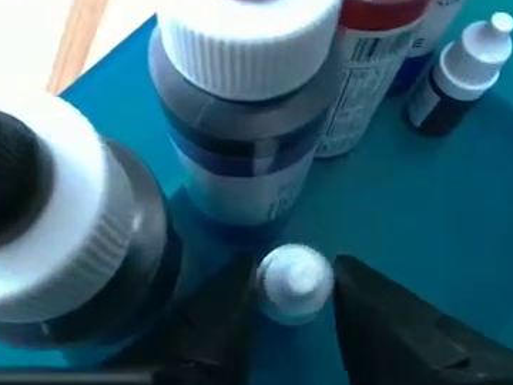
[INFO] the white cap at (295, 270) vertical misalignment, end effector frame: Up 0.7 cm
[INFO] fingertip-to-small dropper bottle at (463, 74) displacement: Right 4.5 cm, up 4.4 cm and forward 3.1 cm
